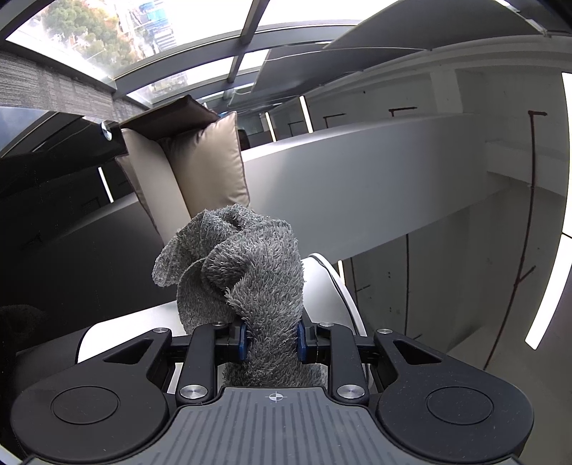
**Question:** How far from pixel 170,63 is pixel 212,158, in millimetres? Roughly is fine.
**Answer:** 1175

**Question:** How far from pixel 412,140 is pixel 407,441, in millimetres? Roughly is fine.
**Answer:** 2707

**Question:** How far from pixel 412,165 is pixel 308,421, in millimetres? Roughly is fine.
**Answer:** 2749

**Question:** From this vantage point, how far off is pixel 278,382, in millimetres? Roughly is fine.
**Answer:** 106

